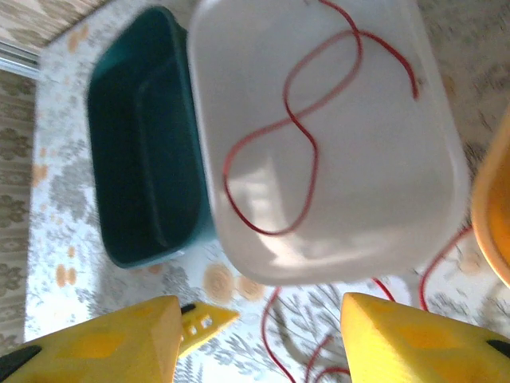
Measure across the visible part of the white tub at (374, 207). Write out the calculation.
Real size ~ 16.6 cm
Edges: (203, 152), (451, 114)
Apparent size = sqrt((451 - 203)**2 + (152 - 114)**2) = 251 px
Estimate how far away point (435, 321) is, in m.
0.071
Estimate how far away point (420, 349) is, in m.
0.066
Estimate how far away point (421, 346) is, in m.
0.071
